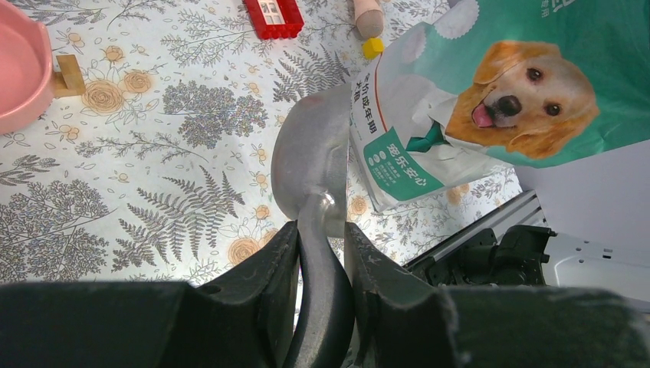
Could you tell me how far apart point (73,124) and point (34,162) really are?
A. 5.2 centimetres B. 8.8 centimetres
A.
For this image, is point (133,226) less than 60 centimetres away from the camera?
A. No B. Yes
B.
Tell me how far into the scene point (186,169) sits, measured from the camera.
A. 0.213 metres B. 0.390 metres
B.
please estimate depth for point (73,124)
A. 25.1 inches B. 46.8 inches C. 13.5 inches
C.
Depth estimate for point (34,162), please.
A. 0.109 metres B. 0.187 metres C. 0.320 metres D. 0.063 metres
C.
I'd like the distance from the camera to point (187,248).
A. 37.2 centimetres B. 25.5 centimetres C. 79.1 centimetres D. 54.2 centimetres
A.
